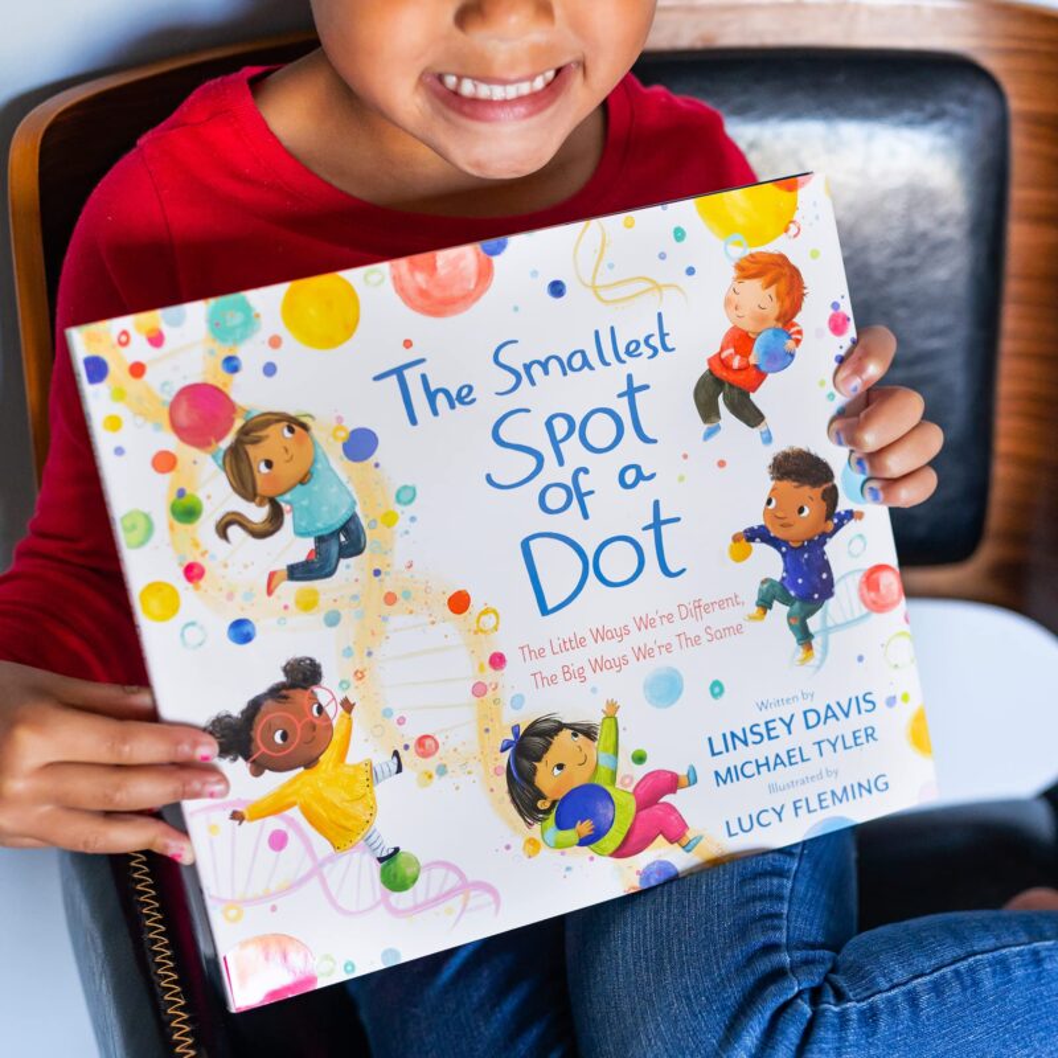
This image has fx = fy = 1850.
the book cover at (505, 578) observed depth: 63.4 cm
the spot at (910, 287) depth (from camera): 84.7 cm
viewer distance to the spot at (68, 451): 69.0 cm
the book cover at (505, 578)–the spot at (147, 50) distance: 29.8 cm
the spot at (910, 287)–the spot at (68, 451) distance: 39.0 cm
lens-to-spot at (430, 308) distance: 61.7 cm
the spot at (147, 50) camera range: 77.2 cm
